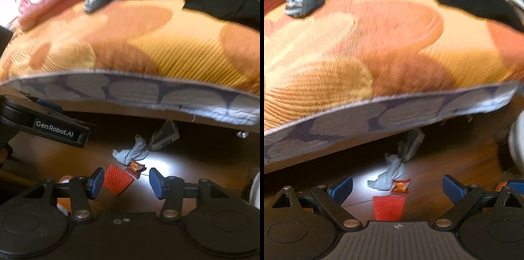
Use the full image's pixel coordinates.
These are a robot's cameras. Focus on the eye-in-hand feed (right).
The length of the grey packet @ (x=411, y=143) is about 118 millimeters.
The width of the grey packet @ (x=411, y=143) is 59 millimeters.
